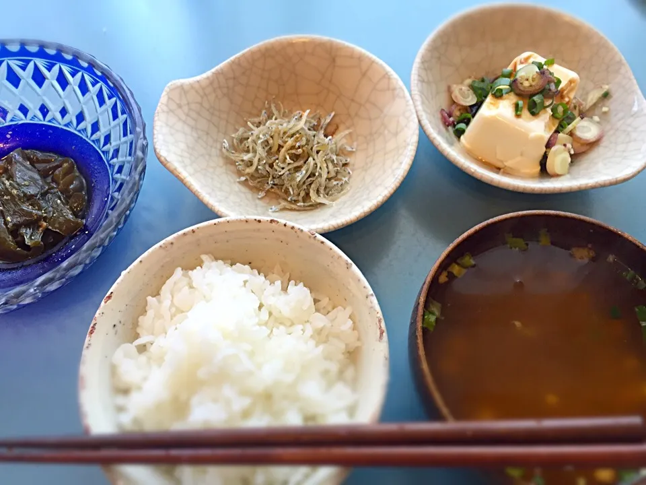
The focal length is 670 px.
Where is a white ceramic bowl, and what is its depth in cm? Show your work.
Location: (296, 90)
Opposite edges: (153, 128), (415, 120)
Span in the image = sqrt((415 - 153)^2 + (128 - 120)^2) = 262 px
Physical span ≈ 12.3 cm
Depth = focal length * physical span / span in the image = 670 * 12.3 / 262 = 31.5 cm
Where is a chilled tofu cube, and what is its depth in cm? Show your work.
Location: (514, 130)
Opposite edges: (486, 162), (564, 68)
Span in the image = sqrt((564 - 486)^2 + (162 - 68)^2) = 122 px
Physical span ≈ 5.6 cm
Depth = focal length * physical span / span in the image = 670 * 5.6 / 122 = 30.8 cm
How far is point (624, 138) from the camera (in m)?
0.312
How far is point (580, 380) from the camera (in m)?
0.244
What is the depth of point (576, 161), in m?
0.317
